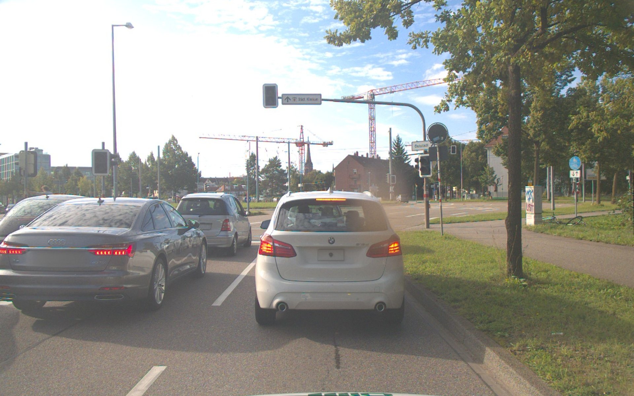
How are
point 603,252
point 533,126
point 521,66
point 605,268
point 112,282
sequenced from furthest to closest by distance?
point 533,126
point 603,252
point 605,268
point 521,66
point 112,282

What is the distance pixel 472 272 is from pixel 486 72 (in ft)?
11.9

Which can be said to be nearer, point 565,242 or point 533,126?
point 565,242

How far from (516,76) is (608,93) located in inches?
222

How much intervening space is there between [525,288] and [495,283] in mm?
493

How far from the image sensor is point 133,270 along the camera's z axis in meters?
6.41

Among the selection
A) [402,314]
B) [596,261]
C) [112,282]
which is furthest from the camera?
[596,261]

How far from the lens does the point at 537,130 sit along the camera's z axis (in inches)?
1178

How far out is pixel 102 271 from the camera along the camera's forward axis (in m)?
6.22

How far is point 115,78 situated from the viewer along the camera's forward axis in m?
26.6

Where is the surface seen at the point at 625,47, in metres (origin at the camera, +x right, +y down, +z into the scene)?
(4.29, -1.98, 7.53)

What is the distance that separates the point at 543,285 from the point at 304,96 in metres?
17.1

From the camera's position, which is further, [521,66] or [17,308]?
[521,66]

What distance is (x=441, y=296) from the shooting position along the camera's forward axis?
7317 millimetres

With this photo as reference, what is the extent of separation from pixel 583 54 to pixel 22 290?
8994 mm

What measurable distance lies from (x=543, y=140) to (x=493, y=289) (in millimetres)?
27508

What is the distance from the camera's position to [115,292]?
244 inches

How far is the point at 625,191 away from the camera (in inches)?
668

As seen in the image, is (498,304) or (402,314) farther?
(498,304)

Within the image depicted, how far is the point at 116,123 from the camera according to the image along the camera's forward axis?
26836mm

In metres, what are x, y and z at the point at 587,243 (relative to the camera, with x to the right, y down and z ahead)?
(6.82, 1.19, 13.72)

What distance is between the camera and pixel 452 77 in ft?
33.1

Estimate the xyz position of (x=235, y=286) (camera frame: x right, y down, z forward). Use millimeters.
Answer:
(-1477, 1499, 9078)
